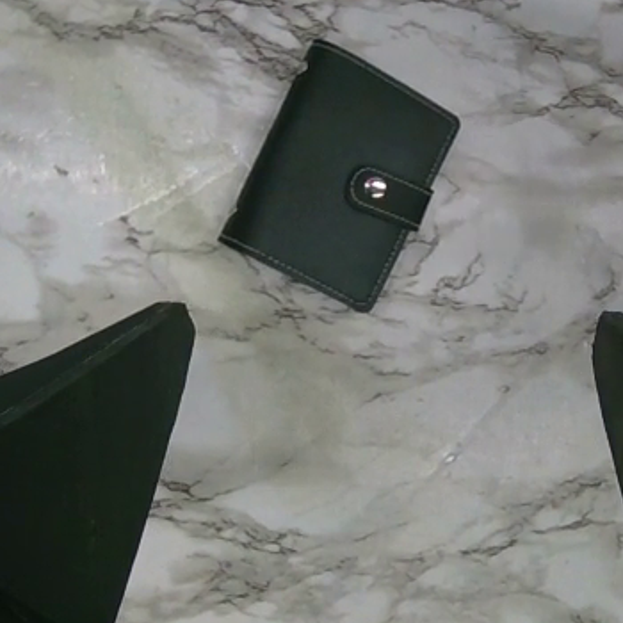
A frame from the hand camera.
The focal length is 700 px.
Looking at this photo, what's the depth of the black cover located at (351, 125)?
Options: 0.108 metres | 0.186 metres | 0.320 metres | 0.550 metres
0.320 metres
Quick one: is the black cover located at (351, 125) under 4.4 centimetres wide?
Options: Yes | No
No
